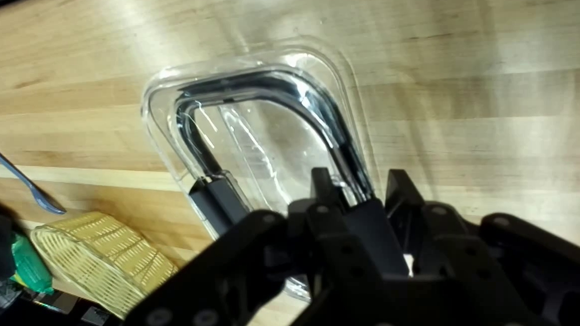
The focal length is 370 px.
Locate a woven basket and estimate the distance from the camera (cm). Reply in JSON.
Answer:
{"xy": [104, 258], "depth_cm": 42.1}

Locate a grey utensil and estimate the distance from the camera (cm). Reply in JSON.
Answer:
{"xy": [17, 172], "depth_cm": 50.6}

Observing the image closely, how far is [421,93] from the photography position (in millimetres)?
208

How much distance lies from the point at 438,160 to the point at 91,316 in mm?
2202

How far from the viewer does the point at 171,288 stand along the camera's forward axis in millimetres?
90

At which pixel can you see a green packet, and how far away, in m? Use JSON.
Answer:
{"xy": [30, 266], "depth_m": 0.710}

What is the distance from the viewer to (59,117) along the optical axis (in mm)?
374

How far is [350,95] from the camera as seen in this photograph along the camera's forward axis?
0.227 m

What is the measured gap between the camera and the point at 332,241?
0.102 metres

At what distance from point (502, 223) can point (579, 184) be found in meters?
0.131

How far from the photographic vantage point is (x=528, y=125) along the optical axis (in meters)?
0.196

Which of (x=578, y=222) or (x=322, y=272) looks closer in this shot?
(x=322, y=272)

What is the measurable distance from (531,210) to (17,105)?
1.563ft

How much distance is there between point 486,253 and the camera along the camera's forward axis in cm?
9.7

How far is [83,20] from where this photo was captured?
0.900ft

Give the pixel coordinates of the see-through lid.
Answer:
[270, 142]

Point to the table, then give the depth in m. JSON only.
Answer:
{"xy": [450, 142], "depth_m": 0.222}

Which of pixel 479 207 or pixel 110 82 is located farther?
pixel 110 82

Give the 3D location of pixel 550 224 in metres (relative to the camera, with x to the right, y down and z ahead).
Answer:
(0.165, 0.039, 0.232)

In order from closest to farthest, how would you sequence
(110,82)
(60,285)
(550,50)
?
(550,50), (110,82), (60,285)

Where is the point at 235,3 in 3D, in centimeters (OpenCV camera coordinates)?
(-3.2, -9.4, 21.7)

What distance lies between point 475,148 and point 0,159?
0.570 meters
